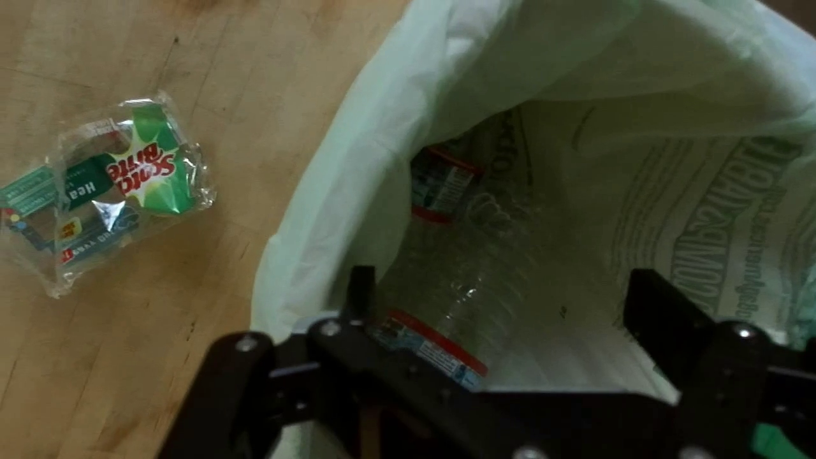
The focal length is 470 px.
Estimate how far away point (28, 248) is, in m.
0.293
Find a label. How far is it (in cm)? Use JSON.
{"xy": [443, 176], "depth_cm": 27.1}
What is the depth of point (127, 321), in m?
0.349
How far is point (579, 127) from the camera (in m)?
0.213
